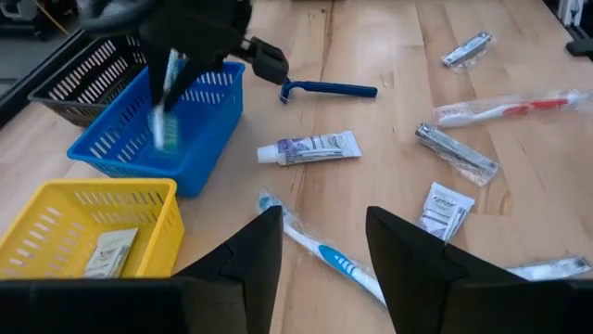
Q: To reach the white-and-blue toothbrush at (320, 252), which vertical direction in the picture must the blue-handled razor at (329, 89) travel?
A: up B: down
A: B
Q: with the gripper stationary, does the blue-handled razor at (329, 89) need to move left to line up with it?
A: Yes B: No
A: A
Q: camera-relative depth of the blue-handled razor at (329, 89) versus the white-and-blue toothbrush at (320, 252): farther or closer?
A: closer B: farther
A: B
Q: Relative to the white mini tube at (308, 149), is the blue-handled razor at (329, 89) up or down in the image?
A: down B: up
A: B
